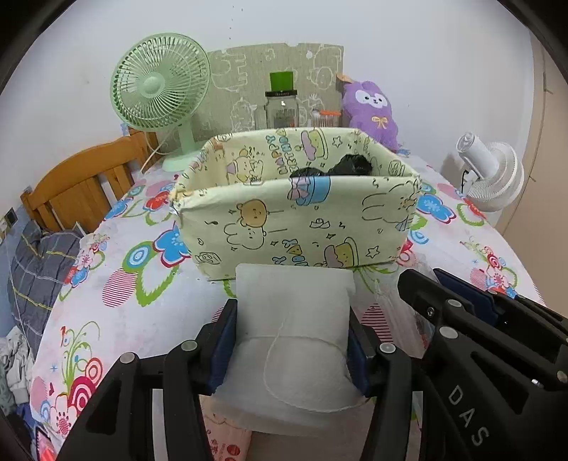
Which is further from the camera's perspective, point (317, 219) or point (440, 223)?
point (440, 223)

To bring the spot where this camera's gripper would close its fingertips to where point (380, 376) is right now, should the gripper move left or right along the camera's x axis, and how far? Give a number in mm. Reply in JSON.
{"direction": "right", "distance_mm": 34}

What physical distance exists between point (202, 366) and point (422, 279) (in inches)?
4.31

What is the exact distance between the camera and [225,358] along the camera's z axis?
8.1 cm

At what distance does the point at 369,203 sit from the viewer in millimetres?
151

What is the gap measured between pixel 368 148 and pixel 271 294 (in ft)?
0.672

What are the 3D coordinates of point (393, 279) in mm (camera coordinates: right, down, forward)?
(105, 31, 194)

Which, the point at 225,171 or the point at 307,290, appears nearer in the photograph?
the point at 307,290

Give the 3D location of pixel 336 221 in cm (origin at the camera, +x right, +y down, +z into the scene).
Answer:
(3.8, -2.0, 16.3)

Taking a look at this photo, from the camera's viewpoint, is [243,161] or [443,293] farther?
[243,161]

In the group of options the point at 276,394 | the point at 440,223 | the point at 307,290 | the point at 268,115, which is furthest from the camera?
the point at 268,115

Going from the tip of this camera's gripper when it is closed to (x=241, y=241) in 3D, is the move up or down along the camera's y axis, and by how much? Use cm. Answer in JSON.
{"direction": "up", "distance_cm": 3.9}

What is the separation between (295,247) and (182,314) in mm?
120

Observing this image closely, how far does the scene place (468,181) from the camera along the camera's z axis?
1.719ft

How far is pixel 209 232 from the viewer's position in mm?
152

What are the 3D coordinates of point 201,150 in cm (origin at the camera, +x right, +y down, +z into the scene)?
(-9.1, -10.5, 20.6)

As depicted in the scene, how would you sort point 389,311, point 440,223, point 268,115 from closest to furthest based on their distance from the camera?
point 389,311
point 440,223
point 268,115

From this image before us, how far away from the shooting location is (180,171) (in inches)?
16.72

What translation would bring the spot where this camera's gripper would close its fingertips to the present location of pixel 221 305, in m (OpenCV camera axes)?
(-0.058, 0.017, 0.055)

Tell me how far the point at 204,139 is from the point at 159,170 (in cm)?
18.2

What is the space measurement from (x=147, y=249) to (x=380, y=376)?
0.286 metres

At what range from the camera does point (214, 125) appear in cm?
53.5

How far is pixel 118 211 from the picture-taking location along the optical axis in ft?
1.080

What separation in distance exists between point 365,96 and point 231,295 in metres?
0.549

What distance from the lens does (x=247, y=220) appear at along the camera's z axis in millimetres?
152

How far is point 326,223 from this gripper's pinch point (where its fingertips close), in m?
0.070

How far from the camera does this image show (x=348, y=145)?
260mm
